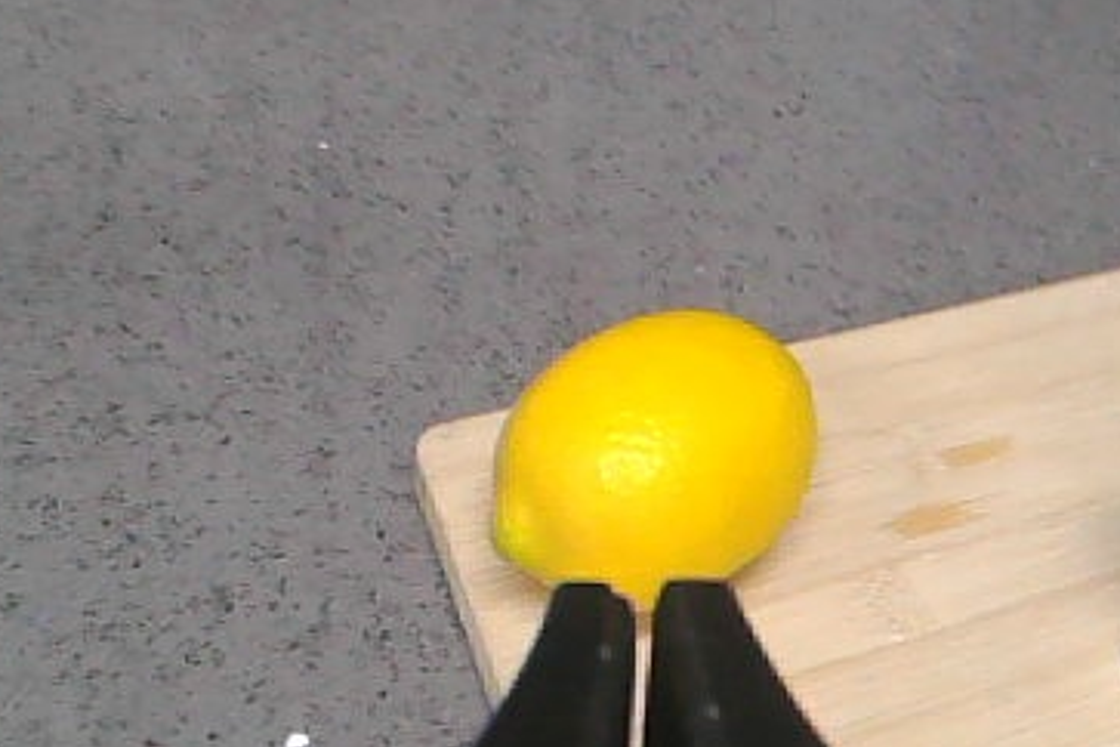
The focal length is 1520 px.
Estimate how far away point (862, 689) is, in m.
0.368
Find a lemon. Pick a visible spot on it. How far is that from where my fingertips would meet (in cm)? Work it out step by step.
Where the fingertips would meet: pixel (641, 692), depth ≈ 11.6 cm
Lemon: pixel (655, 452), depth ≈ 33.7 cm
Forward = object depth − fingertip depth = 33.7 − 11.6 = 22.1 cm
Right of the fingertips ≈ 0.2 cm
Down from the fingertips ≈ 1.0 cm
Straight-line distance = √(forward² + right² + down²) = √(22.1² + 0.2² + 1.0²) = 22.1 cm
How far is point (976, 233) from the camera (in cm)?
52.1
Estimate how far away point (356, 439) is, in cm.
42.6
